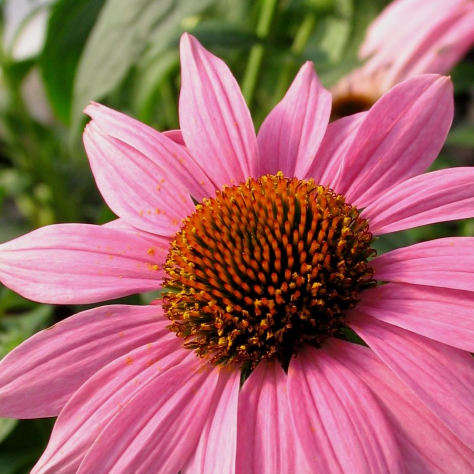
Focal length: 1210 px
the spiky disc floret near (266, 270) width estimate: 3.5 cm.
the spiky disc floret near (266, 270) z distance from camera: 19.7 cm.
